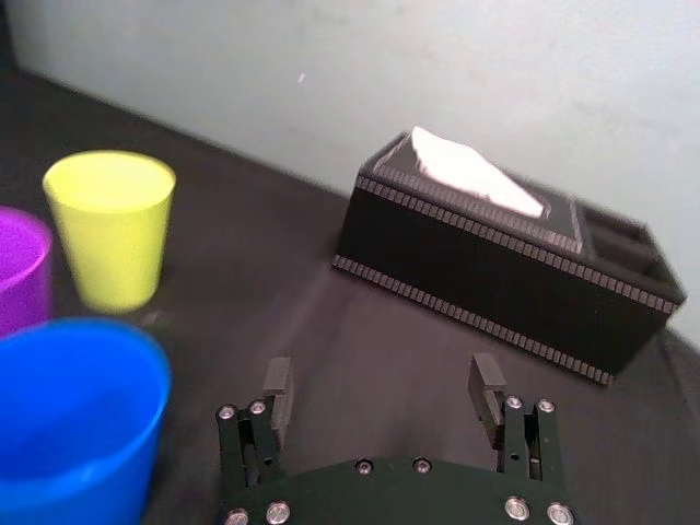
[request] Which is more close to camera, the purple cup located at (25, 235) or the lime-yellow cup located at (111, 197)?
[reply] The purple cup.
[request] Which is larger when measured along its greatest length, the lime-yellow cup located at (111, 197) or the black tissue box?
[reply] The black tissue box.
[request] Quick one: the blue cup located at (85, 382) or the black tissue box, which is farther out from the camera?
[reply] The black tissue box.
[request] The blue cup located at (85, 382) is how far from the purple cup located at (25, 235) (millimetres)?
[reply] 82 mm.
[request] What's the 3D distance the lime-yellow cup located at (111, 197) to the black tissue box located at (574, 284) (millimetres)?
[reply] 314 mm.
